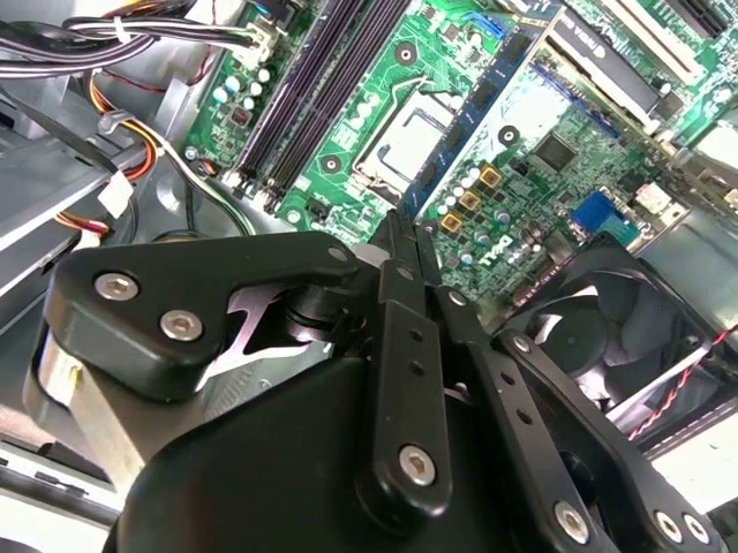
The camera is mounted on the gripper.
- Point x=427, y=313 nearer to the lens than point x=212, y=65? Answer yes or no.
= Yes.
- Point x=382, y=152 nearer to the lens than point x=587, y=37? Answer yes or no.
= No.
- How far does point x=473, y=192 lie from the point of view of this shot in cm? Just the number.
= 27.9
- How far off is point x=250, y=121 from whoever took this picture in cm? Just the number.
= 26.3
- What's the as-the-crow-flies distance from point x=587, y=37 to point x=382, y=152 in cm? Just the number.
= 12.1
- how far away is point x=432, y=68 from the camera in this shot
Report lengths in cm. Just the number.
= 24.8
